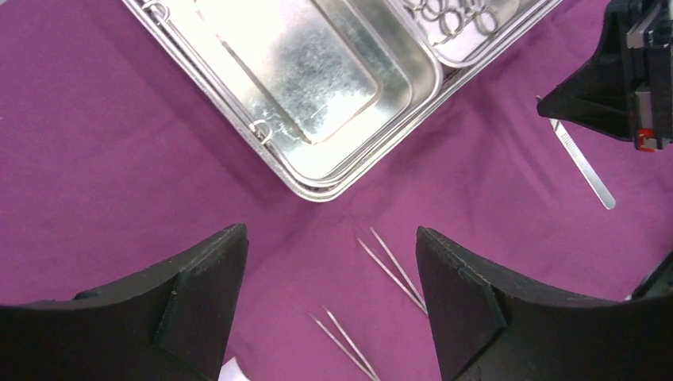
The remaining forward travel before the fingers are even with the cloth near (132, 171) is 120 mm.
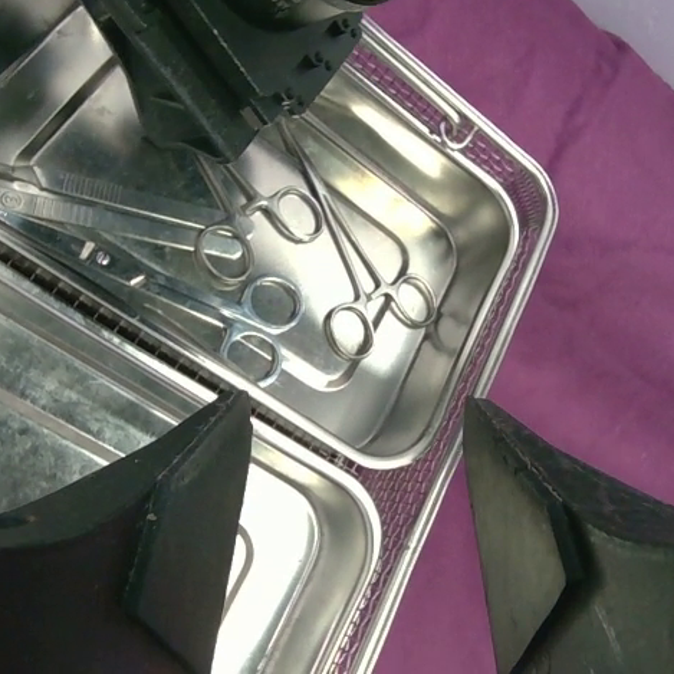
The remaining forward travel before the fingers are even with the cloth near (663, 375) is 159 mm.
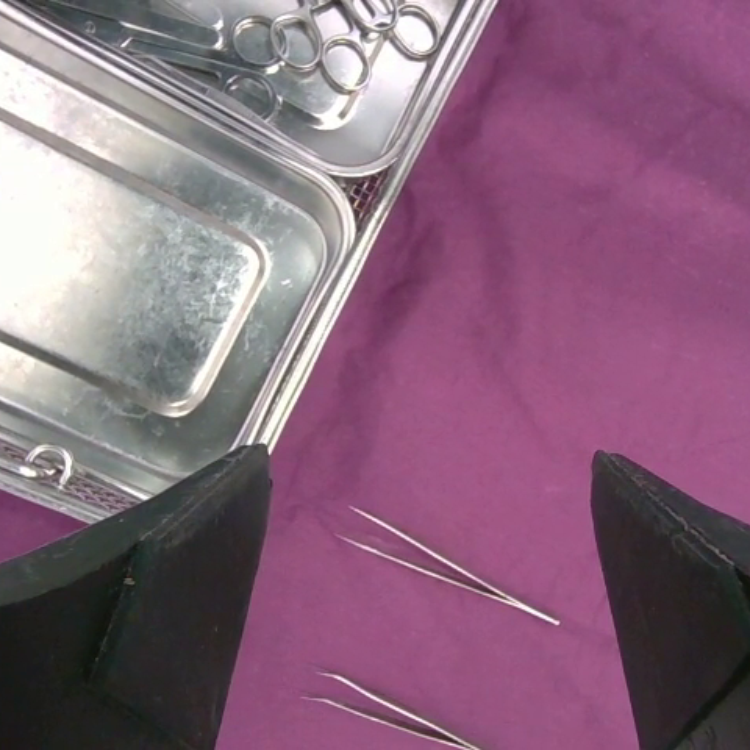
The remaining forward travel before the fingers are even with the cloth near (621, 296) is 200 mm.
